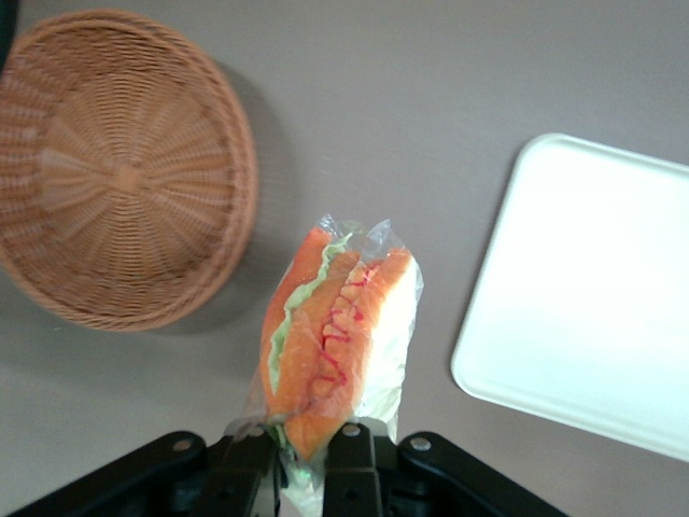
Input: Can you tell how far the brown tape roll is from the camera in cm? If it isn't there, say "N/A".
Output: N/A
